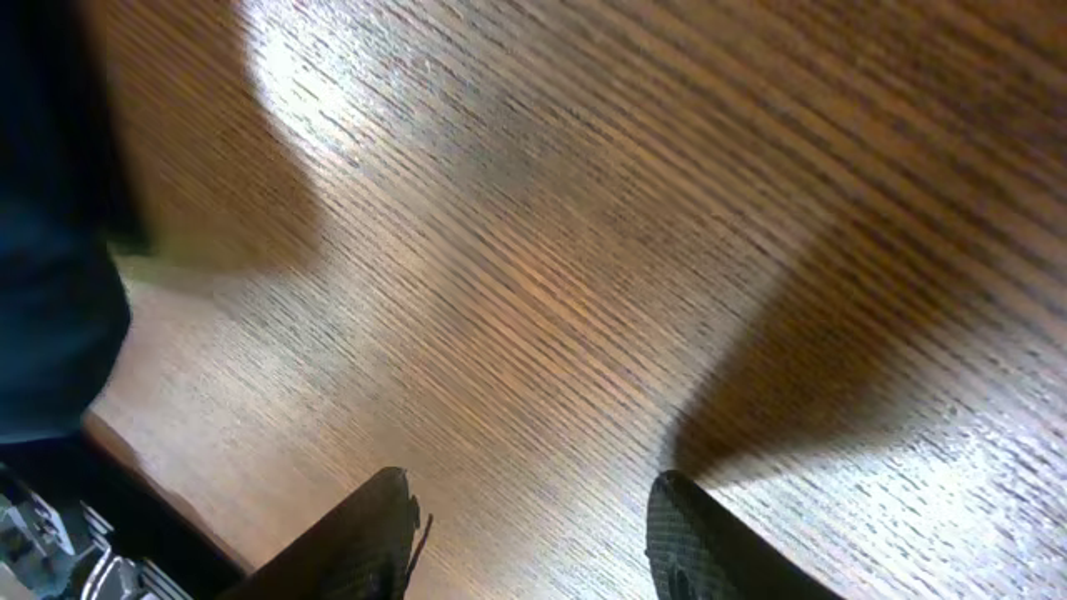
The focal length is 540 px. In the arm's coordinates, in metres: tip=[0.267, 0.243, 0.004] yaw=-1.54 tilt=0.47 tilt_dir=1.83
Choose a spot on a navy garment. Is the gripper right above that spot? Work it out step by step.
Navy garment: pixel (64, 192)
Spot straight below the gripper: (564, 437)
Gap right in the picture ≈ -0.127 m
Gap up in the picture ≈ 0.034 m
Picture right, in the arm's axes = (cos(yaw), sin(yaw)) = (cos(-1.54), sin(-1.54)) = (0.031, -1.000)
Picture up, in the arm's axes = (-sin(yaw), cos(yaw)) = (1.000, 0.031)
Move = gap right · picture right + gap up · picture up = -0.127 · (0.031, -1.000) + 0.034 · (1.000, 0.031) = (0.030, 0.128) m
Target = tip + move = (0.267, 0.243) + (0.030, 0.128) = (0.297, 0.371) m
Distance to move = √(0.030² + 0.128²) = 0.131 m
Lined up (within 0.02 m)? 0.131 ≥ 0.02, so no
